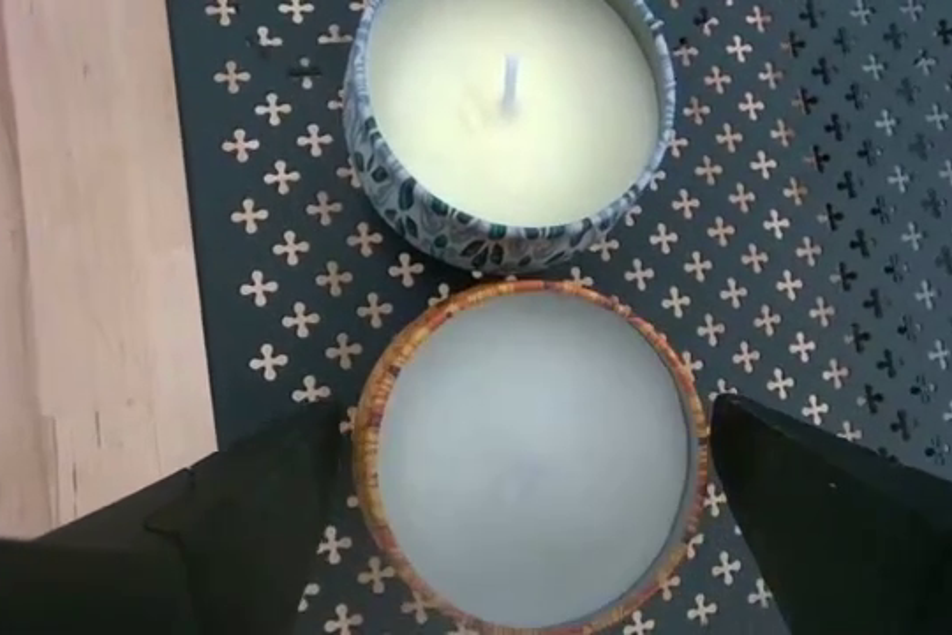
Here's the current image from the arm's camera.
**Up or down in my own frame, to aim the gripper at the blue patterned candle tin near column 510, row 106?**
up

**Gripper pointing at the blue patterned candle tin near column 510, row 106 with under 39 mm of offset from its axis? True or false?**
false

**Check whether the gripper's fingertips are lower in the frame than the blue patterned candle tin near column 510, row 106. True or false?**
true

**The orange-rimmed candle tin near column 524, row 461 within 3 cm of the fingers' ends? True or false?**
true

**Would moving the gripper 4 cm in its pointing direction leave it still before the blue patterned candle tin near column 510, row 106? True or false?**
false

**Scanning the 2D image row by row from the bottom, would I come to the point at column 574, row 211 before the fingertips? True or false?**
false

